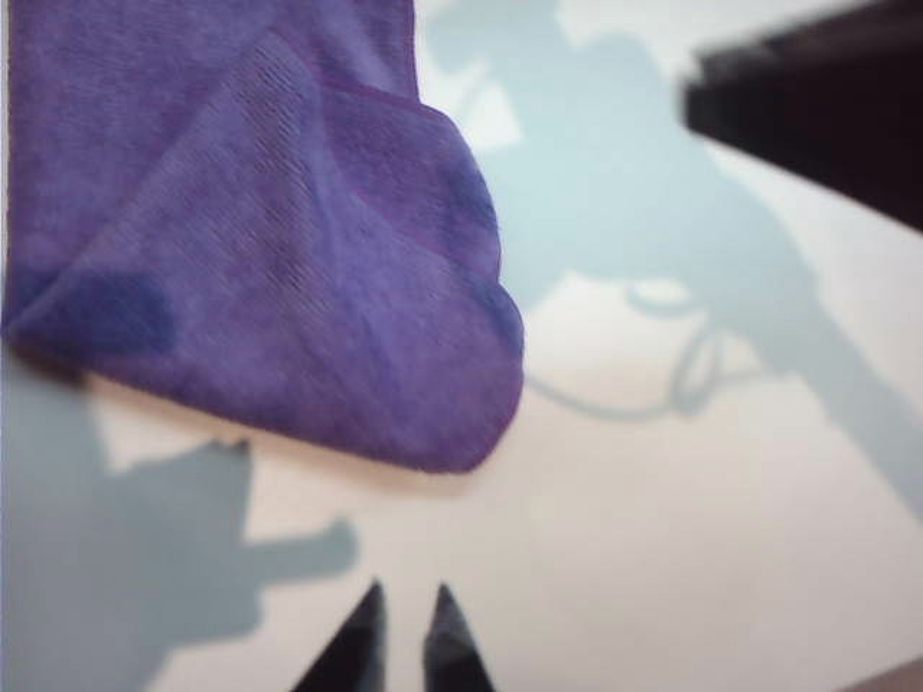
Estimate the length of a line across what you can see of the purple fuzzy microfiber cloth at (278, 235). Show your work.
Physical size: about 17.6 cm
Edge pixels: (10, 235), (496, 235)
Apparent size = 496 - 10 = 486 px
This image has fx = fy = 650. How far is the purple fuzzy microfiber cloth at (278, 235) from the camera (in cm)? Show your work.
Depth = focal length * physical size / apparent size = 650 * 17.6 / 486 = 23.5 cm
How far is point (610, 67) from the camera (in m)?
0.345
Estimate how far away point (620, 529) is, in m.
0.308
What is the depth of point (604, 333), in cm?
31.9
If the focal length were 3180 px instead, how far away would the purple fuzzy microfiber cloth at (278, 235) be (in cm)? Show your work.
Depth = focal length * physical size / apparent size = 3180 * 17.6 / 486 = 115.2 cm
